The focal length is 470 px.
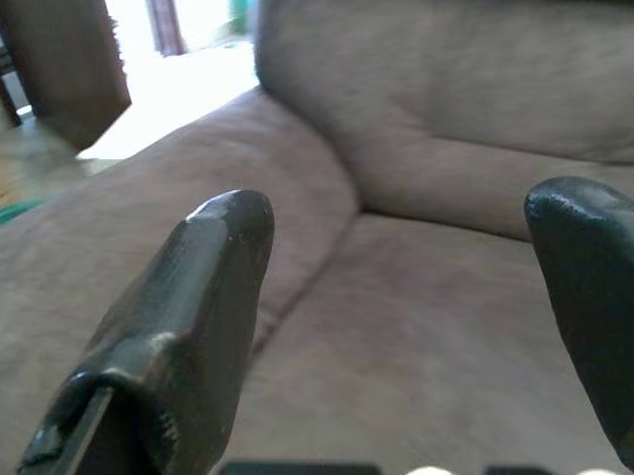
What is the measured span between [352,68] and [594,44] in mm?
303

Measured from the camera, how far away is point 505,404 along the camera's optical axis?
409 millimetres

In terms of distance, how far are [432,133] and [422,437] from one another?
0.397 m

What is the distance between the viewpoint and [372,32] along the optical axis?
612mm

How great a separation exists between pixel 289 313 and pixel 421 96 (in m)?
0.336

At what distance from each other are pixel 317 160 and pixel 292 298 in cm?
21.2

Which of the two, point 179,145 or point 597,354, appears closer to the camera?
point 597,354

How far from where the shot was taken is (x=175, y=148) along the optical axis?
57.8cm

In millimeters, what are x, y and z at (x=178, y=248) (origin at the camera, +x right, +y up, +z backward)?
(-21, -2, -70)

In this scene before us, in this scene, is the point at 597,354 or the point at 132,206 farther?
the point at 132,206

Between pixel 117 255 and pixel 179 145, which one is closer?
pixel 117 255

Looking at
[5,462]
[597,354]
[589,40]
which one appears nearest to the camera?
[597,354]

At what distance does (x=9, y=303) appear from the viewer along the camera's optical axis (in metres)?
0.370

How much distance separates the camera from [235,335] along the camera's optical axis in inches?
2.96

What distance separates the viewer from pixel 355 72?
62.7 centimetres

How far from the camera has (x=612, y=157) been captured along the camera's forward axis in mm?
573

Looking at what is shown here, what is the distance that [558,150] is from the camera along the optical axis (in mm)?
585

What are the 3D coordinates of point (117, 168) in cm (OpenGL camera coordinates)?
(-23.0, 8.0, -54.0)

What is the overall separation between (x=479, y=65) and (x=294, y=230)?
1.054 ft

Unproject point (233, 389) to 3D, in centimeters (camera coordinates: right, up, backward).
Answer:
(-1.4, -2.5, -7.6)

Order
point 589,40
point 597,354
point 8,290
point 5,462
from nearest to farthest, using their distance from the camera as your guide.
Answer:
1. point 597,354
2. point 5,462
3. point 8,290
4. point 589,40

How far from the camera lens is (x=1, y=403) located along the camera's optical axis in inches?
12.93

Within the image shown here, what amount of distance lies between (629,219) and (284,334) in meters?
0.450
